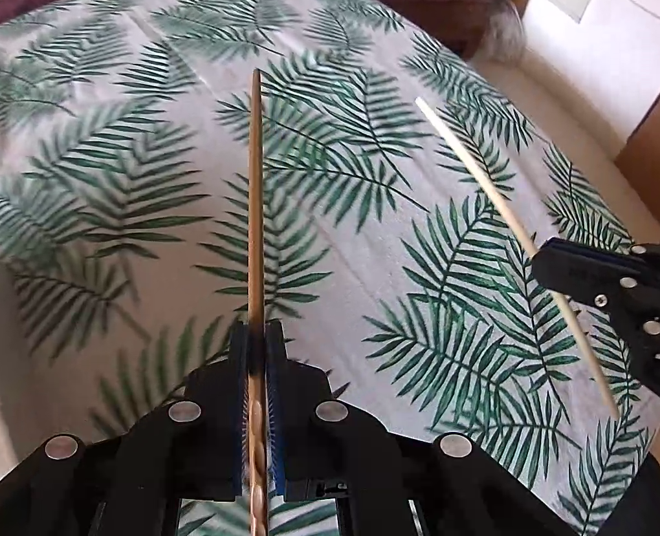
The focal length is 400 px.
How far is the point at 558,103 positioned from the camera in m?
1.42

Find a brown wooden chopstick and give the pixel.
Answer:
(256, 209)

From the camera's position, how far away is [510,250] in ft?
0.93

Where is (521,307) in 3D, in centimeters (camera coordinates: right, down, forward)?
(13.8, 3.0, 26.0)

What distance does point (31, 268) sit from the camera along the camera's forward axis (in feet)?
0.66

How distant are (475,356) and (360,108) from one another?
22.1 centimetres

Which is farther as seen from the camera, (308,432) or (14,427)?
(14,427)

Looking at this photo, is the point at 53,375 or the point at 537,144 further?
the point at 537,144

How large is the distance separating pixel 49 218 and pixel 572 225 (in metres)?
0.42

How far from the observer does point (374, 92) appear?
0.34m

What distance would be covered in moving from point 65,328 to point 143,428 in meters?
0.17

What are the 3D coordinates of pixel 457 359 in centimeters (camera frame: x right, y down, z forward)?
(7.9, 5.6, 23.3)

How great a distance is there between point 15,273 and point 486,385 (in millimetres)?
307

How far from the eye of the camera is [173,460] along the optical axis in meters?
0.07

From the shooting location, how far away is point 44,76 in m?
0.28

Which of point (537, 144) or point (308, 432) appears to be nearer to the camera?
point (308, 432)

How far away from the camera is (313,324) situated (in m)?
0.23

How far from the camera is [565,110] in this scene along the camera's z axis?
1408 mm

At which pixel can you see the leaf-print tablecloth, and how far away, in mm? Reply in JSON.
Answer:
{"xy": [103, 119], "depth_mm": 269}
